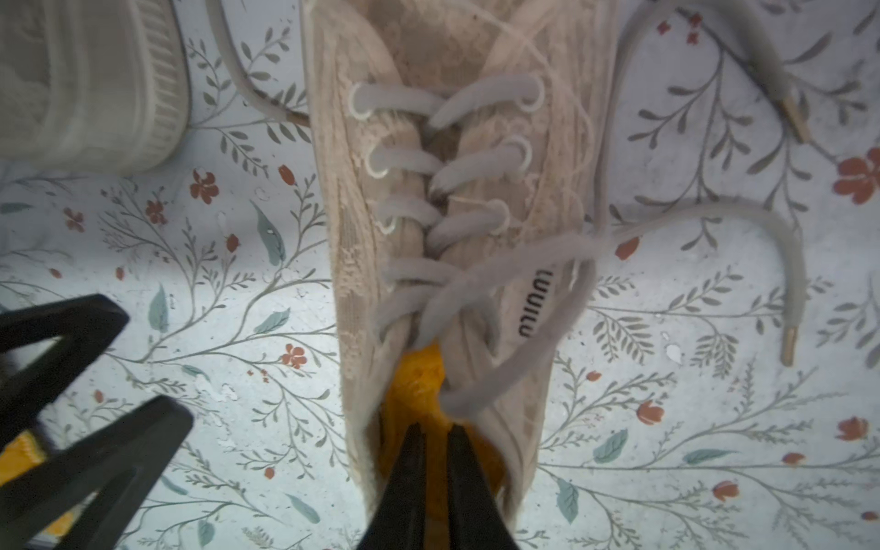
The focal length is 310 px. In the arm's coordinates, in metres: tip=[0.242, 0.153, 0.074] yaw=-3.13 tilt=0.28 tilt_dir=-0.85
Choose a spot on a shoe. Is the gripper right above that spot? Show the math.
Shoe: at (93, 63)
Where the gripper would land: (461, 341)
Gap right in the image ≈ -0.132 m
Gap up in the image ≈ 0.111 m
Image right, in the arm's axes = (cos(yaw), sin(yaw)) = (cos(-3.13), sin(-3.13)) = (-1.000, -0.012)
Image up, in the arm's axes = (-sin(yaw), cos(yaw)) = (0.012, -1.000)
Move = gap right · image right + gap up · image up = -0.132 · (-1.000, -0.012) + 0.111 · (0.012, -1.000) = (0.133, -0.109) m
Goal = tip + move = (0.242, 0.153) + (0.133, -0.109) = (0.375, 0.044) m
Distance to move = √(0.133² + (-0.109)²) = 0.172 m
Lined up (within 0.02 m)? 0.172 ≥ 0.02, so no
